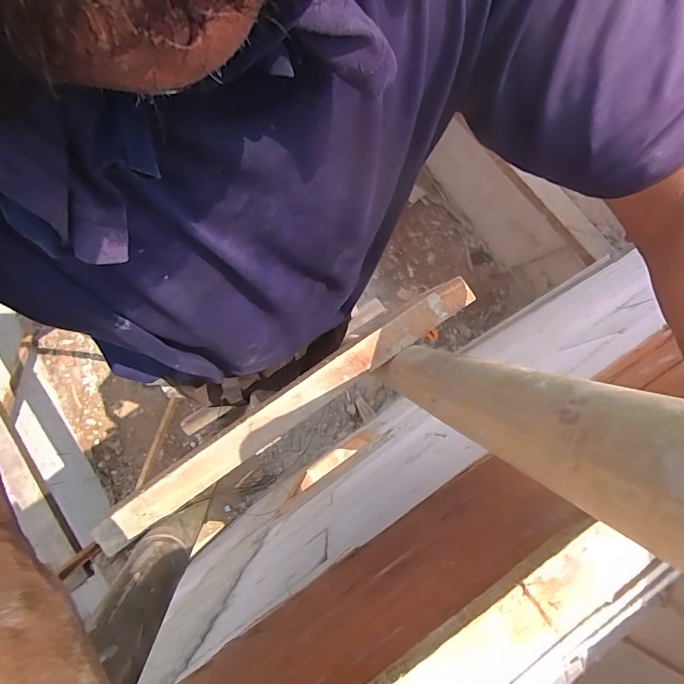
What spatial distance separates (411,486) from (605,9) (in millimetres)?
599

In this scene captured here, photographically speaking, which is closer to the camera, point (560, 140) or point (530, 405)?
point (530, 405)

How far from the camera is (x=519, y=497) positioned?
341mm

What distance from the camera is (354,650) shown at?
0.28 metres

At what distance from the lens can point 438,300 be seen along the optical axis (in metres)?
0.50

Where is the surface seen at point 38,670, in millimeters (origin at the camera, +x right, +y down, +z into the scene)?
(-122, 132, 170)

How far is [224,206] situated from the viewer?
0.23m

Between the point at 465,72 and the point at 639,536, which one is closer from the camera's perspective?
the point at 639,536

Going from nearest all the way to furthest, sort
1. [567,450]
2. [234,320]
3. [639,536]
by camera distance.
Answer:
[639,536] < [567,450] < [234,320]

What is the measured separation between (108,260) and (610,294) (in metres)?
2.06

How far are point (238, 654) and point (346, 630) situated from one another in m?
0.17

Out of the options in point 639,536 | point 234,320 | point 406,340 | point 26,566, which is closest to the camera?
point 639,536

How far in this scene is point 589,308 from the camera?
1.91 m

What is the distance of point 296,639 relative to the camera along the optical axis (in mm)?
360

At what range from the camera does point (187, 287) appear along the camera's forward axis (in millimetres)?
263

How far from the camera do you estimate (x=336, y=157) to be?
239mm

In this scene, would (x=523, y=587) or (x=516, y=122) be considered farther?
(x=516, y=122)

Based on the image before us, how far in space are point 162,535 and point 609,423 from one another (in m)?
0.41

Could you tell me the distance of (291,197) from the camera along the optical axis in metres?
0.25

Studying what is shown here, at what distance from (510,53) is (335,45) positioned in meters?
0.12

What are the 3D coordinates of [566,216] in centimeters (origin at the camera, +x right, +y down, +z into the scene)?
(121.6, -67.9, 227.7)

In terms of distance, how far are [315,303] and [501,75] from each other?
10.00 inches

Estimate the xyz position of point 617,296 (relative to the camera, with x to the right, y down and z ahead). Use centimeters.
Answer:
(114.7, -19.1, 175.5)
